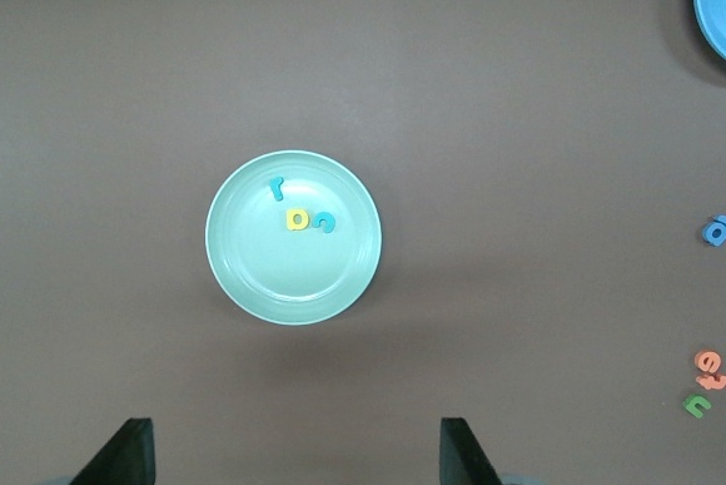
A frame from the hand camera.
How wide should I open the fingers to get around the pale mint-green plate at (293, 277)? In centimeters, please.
19.8
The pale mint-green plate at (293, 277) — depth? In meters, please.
0.569
